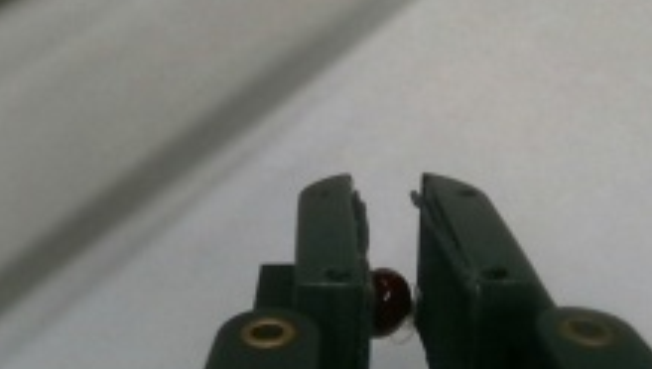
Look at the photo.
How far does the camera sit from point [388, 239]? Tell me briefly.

The camera is separated from point [388, 239] by 150 mm.

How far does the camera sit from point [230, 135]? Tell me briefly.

The camera is separated from point [230, 135] by 159 mm.

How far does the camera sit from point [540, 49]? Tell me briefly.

The camera is separated from point [540, 49] by 181 mm.

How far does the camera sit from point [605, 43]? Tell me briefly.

The camera is separated from point [605, 43] by 184 mm.

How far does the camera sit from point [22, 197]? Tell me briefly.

The camera is separated from point [22, 197] by 147 mm.

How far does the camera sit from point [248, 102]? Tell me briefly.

The camera is separated from point [248, 102] by 164 mm.

